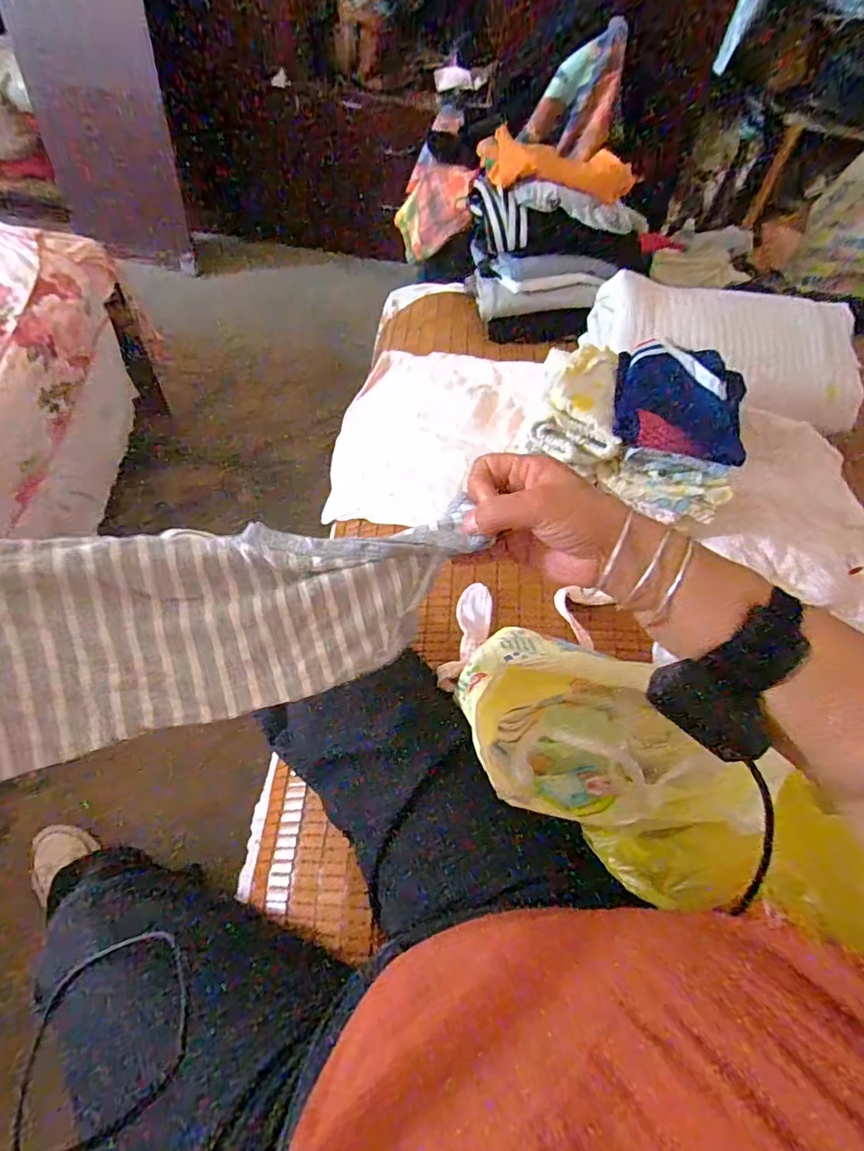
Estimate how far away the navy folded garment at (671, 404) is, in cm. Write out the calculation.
Edge pixels: (613, 398), (744, 398)
Physical span ≈ 17.1 cm
Span in the image = 744 − 613 = 131 px
Focal length ≈ 550 px
Distance = focal length × physical span ÷ span in the image = 550 × 17.1 ÷ 131 = 71.8 cm
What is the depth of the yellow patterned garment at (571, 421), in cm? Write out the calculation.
Edge pixels: (590, 345), (590, 480)
Physical span ≈ 18.0 cm
Span in the image = 480 − 345 = 135 px
Distance = focal length × physical span ÷ span in the image = 550 × 18.0 ÷ 135 = 73.3 cm
